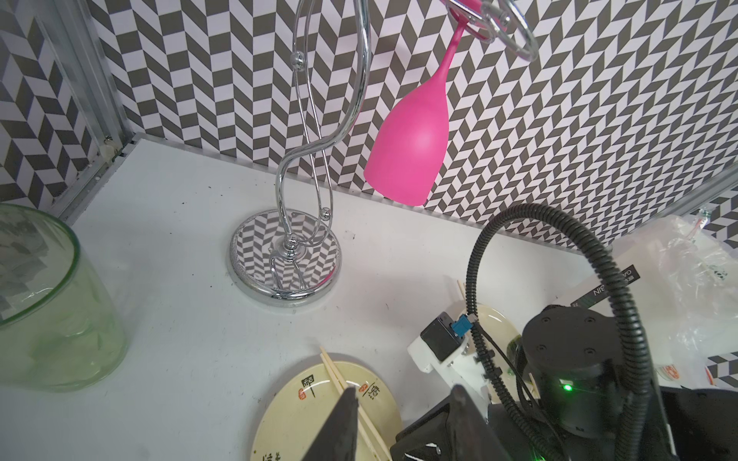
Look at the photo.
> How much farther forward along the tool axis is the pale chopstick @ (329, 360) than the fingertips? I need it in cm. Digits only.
16.0
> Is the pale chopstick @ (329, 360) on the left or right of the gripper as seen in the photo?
left
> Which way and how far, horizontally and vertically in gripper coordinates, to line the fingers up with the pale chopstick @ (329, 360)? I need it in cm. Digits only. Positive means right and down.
(-7.7, 16.9)
